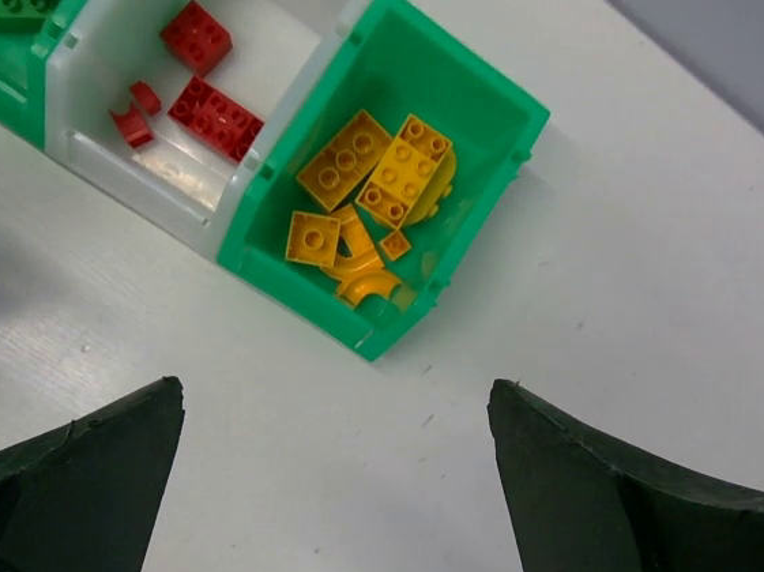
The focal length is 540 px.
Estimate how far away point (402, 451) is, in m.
0.386
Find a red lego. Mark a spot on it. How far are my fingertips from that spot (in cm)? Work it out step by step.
Where the fingertips would meet: at (333, 390), depth ≈ 14.9 cm
Red lego: at (134, 128), depth ≈ 34.1 cm
Forward = object depth - fingertip depth = 34.1 - 14.9 = 19.2 cm
Right of the fingertips ≈ -13.5 cm
Down from the fingertips ≈ -14.4 cm
Straight-line distance = √(forward² + right² + down²) = √(19.2² + (-13.5)² + (-14.4)²) = 27.5 cm
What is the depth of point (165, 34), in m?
0.335
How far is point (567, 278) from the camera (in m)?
0.395
